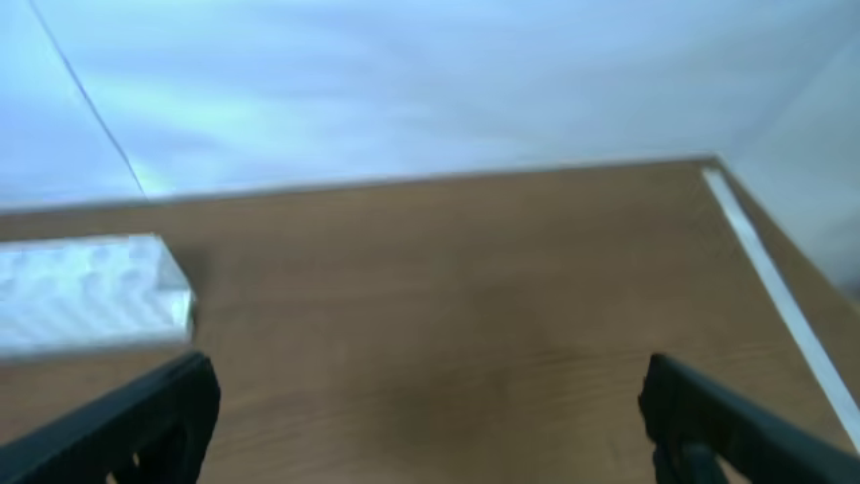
gripper lateral delta to the white perforated rack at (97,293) = left by 272 mm
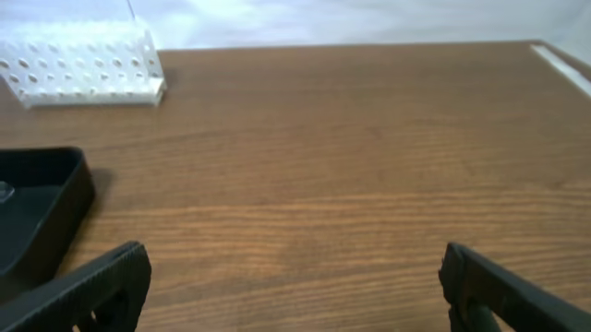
gripper lateral delta to the white perforated rack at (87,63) = left by 278 mm
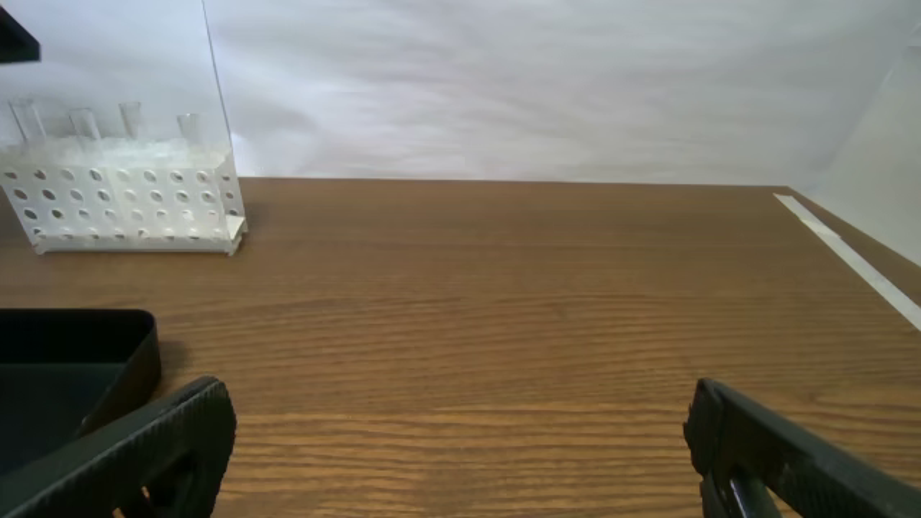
gripper lateral delta to the black tray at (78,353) = left by 266 mm
